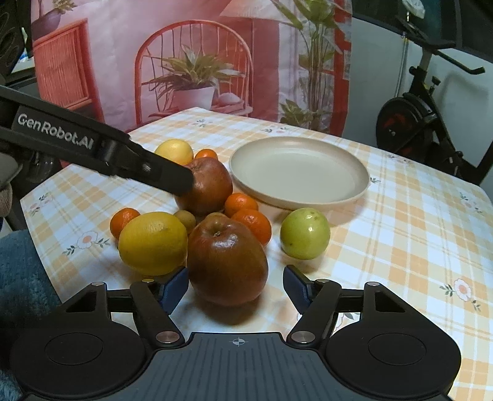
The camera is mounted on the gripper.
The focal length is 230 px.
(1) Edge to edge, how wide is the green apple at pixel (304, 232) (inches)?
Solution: The green apple at pixel (304, 232): about 1.8in.
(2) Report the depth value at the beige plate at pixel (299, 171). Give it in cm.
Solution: About 32.4cm.
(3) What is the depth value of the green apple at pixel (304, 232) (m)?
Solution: It's roughly 0.185m from the lens.
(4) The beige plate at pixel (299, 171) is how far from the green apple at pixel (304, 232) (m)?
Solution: That's roughly 0.164m.
